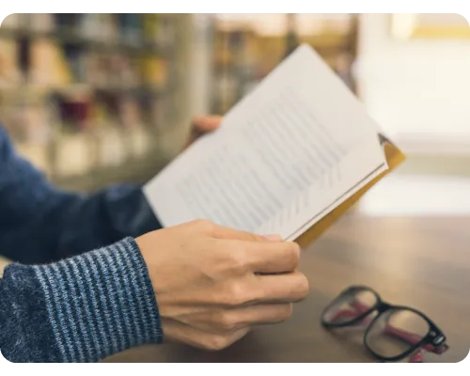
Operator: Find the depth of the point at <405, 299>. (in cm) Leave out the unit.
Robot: 85
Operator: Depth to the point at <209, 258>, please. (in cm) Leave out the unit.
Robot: 70
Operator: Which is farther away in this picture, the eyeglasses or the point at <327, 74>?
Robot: point at <327, 74>
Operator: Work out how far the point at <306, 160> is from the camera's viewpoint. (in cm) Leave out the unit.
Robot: 83
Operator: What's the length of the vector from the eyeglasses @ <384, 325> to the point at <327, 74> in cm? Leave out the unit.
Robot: 28
